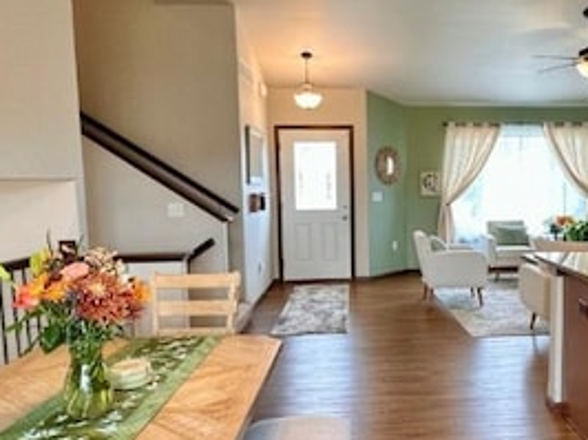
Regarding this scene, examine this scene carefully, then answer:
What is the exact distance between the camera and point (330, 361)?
14.7 feet

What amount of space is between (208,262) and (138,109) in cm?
167

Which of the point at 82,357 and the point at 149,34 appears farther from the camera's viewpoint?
the point at 149,34

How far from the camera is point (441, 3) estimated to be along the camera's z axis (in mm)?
5475

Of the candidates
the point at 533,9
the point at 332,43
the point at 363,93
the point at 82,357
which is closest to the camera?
the point at 82,357

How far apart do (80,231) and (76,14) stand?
2.77 m

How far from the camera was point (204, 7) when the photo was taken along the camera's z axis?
5857 mm

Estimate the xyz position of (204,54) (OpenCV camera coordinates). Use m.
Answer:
(-0.76, -1.54, 5.88)

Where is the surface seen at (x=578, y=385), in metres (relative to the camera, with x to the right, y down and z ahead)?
(1.53, 0.89, 2.95)

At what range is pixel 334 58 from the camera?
22.7 feet

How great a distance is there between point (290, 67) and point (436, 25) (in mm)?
2057

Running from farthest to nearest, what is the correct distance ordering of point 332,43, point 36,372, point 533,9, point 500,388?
1. point 332,43
2. point 533,9
3. point 500,388
4. point 36,372

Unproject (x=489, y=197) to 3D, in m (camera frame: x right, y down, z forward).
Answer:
(3.03, -0.33, 8.71)

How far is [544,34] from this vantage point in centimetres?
599

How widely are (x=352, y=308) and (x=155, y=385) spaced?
4.54m

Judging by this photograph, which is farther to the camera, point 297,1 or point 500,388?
point 297,1

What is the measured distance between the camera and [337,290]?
24.0 feet

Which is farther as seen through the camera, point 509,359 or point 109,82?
point 109,82

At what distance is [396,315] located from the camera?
5.89 m

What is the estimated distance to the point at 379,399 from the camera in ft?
11.9

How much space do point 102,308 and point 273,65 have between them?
610cm

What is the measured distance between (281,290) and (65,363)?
5.42m

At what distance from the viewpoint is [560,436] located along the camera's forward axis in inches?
114
